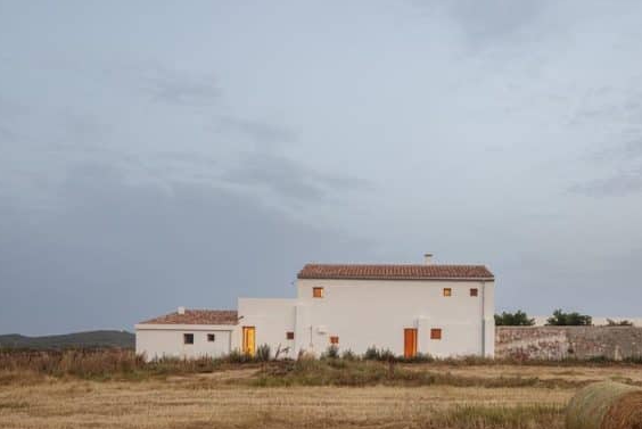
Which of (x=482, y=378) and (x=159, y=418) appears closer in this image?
(x=159, y=418)

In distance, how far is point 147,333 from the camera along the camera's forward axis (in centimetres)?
4042

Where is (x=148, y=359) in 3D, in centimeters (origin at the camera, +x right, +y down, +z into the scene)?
(-837, 703, 3962)

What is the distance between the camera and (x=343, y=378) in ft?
80.9

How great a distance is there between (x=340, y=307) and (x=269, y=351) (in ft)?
17.1

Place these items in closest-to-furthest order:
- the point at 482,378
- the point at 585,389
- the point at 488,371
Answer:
the point at 585,389
the point at 482,378
the point at 488,371

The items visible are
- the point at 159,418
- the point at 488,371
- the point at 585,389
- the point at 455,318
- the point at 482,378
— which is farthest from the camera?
the point at 455,318

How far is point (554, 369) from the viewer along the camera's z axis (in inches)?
1326

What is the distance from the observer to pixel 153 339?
40.4m

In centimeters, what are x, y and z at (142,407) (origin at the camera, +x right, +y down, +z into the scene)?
(-374, 407, 1712)

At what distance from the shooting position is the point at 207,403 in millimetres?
18071

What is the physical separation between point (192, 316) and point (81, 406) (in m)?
25.0

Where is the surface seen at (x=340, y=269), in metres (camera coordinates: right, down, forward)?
(1.04, 2.89, 43.27)

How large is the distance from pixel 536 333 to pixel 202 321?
55.9ft

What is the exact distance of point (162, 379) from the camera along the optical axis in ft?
86.2

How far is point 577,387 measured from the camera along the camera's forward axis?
2318cm

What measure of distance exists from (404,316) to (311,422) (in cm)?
2751

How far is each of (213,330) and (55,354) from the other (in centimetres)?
1049

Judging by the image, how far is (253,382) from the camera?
2402cm

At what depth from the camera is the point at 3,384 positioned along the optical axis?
2394cm

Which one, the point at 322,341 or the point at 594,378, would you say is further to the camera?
the point at 322,341

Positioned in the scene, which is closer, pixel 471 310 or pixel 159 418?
pixel 159 418

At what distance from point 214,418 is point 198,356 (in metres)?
25.0
